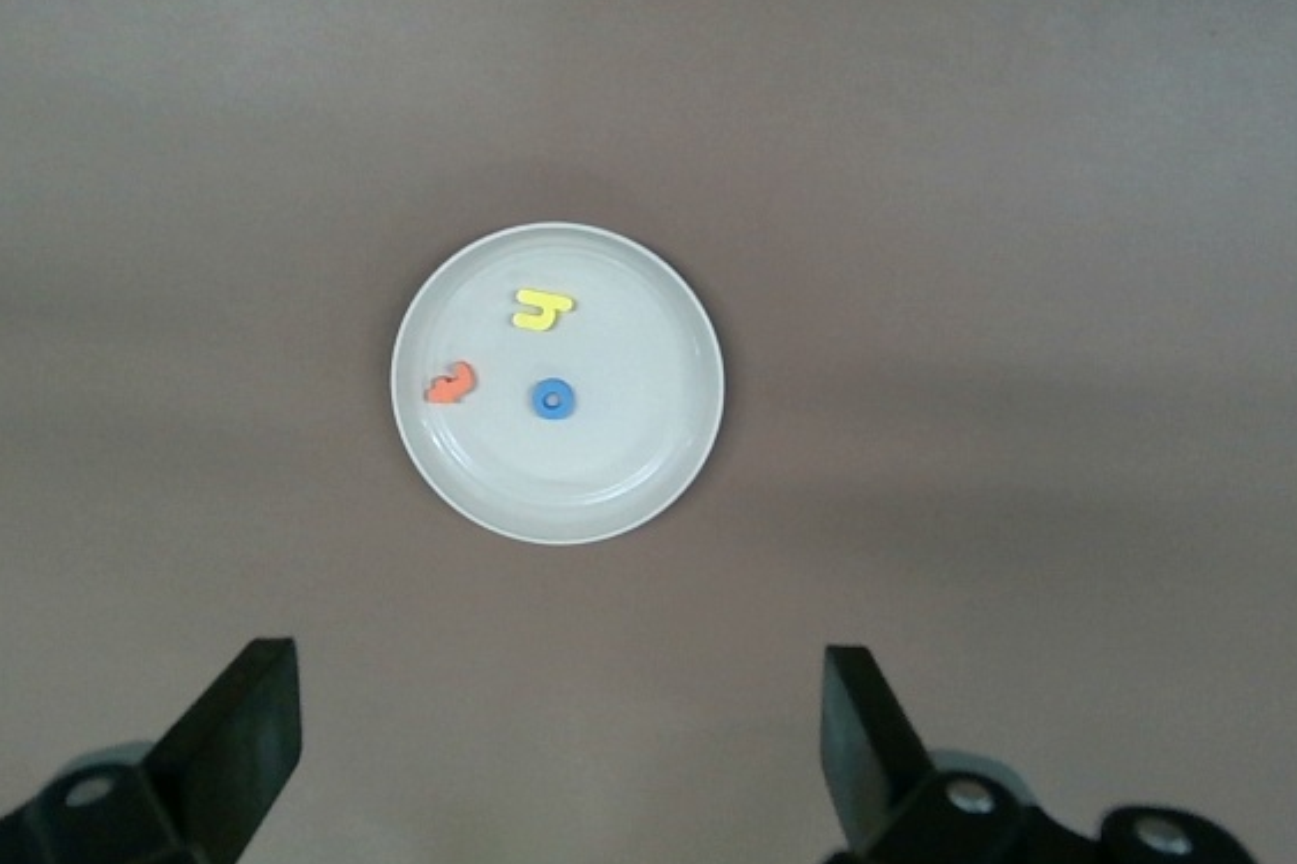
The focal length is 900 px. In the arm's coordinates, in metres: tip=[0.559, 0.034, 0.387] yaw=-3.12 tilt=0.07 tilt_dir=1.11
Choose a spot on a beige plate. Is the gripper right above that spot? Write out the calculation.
Beige plate: pixel (604, 464)
Spot straight below the gripper: (624, 326)
Error right in the image ≈ -0.013 m
Error up in the image ≈ -0.089 m
Image right, in the arm's axes = (cos(yaw), sin(yaw)) = (cos(-3.12), sin(-3.12)) = (-1.000, -0.022)
Image up, in the arm's axes = (-sin(yaw), cos(yaw)) = (0.022, -1.000)
Move = error right · image right + error up · image up = -0.013 · (-1.000, -0.022) + (-0.089) · (0.022, -1.000) = (0.011, 0.089) m
Target = tip + move = (0.559, 0.034) + (0.011, 0.089) = (0.570, 0.123) m
Distance to move = √(0.011² + 0.089²) = 0.090 m
Lined up (within 0.02 m)? 0.090 ≥ 0.02, so no
